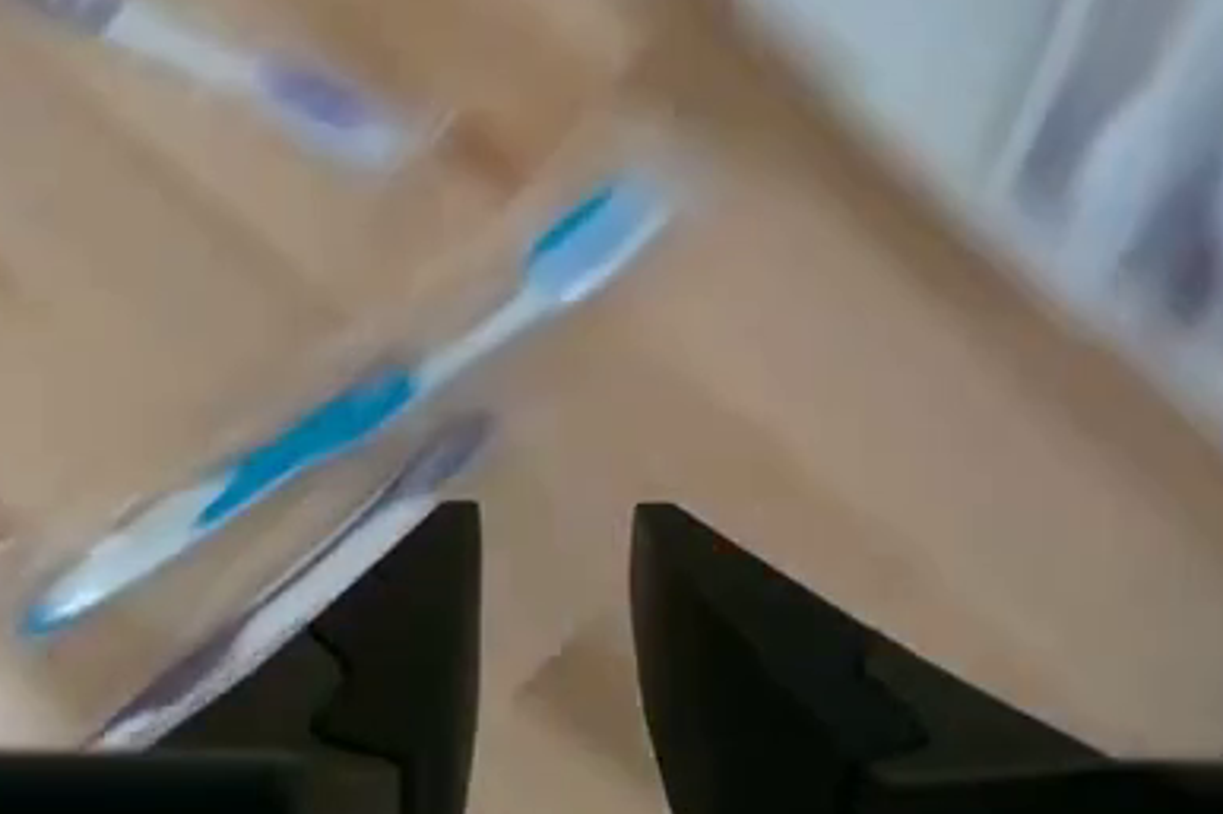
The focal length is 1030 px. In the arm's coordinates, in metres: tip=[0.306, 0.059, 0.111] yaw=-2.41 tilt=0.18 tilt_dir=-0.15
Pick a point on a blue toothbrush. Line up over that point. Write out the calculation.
Blue toothbrush: at (609, 226)
Where the gripper would land: (571, 331)
Gap right in the picture ≈ 0.007 m
Gap up in the picture ≈ 0.023 m
Picture right, in the arm's axes = (cos(yaw), sin(yaw)) = (cos(-2.41), sin(-2.41)) = (-0.744, -0.668)
Picture up, in the arm's axes = (-sin(yaw), cos(yaw)) = (0.668, -0.744)
Move = gap right × picture right + gap up × picture up = 0.007 × (-0.744, -0.668) + 0.023 × (0.668, -0.744) = (0.010, -0.022) m
New position = tip + move = (0.306, 0.059) + (0.010, -0.022) = (0.316, 0.037) m
Distance to move = √(0.010² + (-0.022)²) = 0.024 m
Lined up already (within 0.02 m)? 0.024 ≥ 0.02, so no
